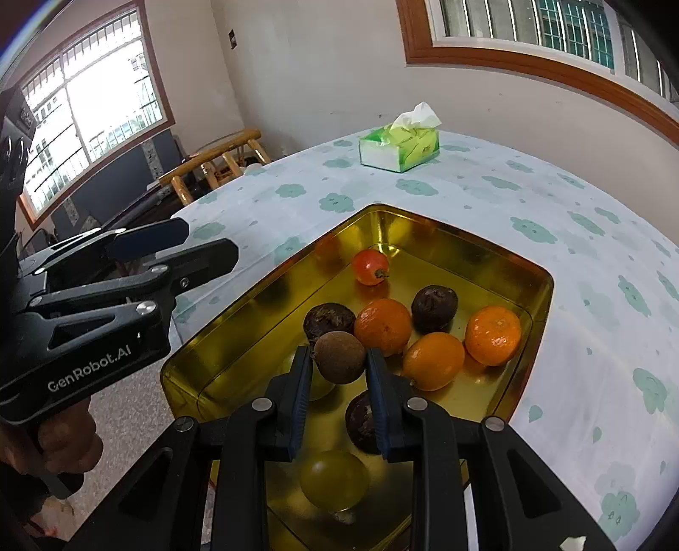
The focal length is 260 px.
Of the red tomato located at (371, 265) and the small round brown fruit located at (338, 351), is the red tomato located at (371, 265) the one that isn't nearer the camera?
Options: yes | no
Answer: yes
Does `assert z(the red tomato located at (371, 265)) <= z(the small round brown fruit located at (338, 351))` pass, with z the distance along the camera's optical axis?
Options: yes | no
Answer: no
